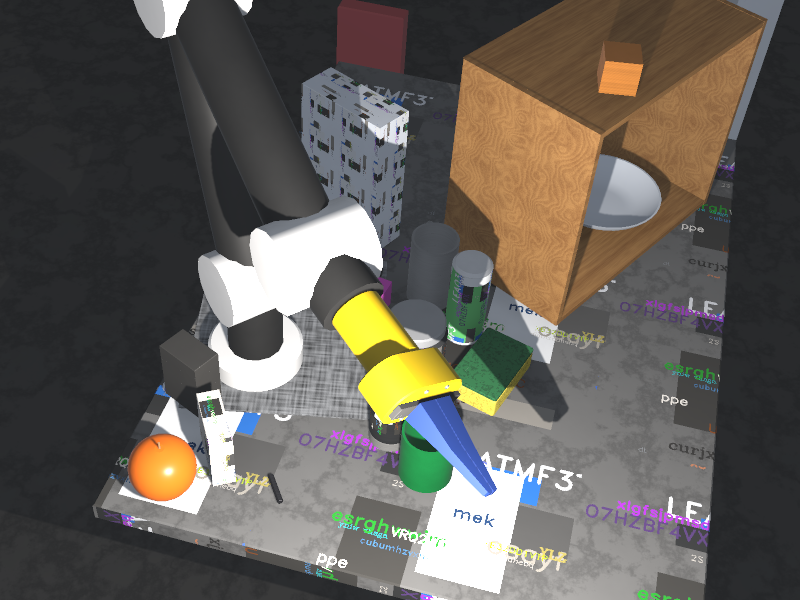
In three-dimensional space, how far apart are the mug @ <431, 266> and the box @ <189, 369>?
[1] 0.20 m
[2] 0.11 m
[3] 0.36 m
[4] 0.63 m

3

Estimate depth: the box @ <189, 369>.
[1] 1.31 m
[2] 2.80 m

1

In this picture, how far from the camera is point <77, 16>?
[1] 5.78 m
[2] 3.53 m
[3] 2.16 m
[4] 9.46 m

2

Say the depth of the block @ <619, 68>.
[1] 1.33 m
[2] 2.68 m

1

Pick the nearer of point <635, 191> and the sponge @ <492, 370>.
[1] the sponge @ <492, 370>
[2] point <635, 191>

1

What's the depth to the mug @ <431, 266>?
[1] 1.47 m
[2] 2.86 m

1

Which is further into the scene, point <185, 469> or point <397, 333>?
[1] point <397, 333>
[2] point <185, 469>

2

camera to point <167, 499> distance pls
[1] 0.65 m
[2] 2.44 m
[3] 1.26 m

3

